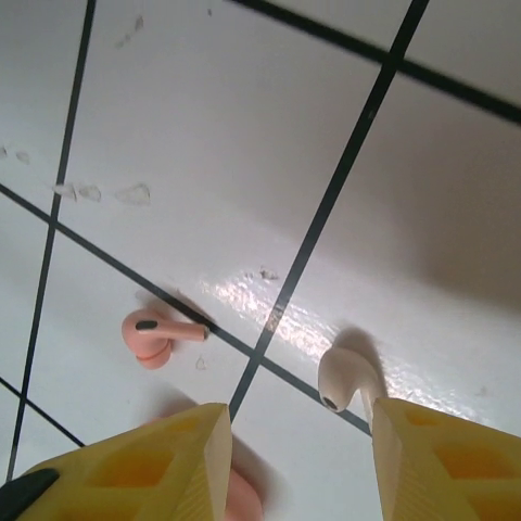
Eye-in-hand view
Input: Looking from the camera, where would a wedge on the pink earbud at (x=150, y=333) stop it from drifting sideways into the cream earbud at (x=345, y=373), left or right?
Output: right
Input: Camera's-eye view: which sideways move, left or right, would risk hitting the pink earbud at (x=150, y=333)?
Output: left
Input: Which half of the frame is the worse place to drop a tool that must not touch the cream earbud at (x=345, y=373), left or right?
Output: right
